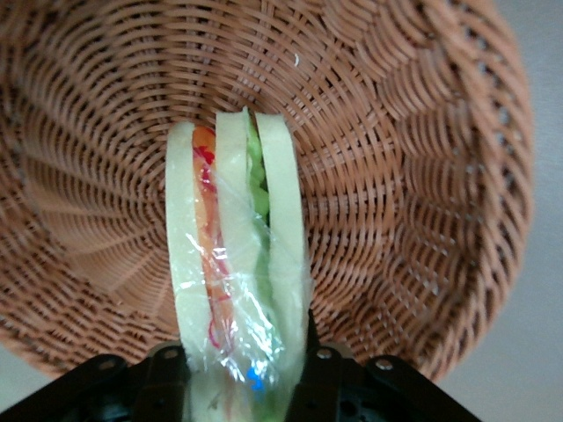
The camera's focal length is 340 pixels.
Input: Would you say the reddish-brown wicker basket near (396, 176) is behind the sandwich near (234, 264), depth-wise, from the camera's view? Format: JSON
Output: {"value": true}
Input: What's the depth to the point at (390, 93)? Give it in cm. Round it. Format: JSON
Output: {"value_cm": 14}
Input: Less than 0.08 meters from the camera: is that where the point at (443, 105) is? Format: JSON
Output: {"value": false}
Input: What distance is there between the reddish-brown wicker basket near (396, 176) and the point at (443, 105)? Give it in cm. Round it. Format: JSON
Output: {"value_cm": 5}
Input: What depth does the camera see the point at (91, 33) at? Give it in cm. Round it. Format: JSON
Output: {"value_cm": 15}
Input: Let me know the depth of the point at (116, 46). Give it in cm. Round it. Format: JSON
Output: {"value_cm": 16}
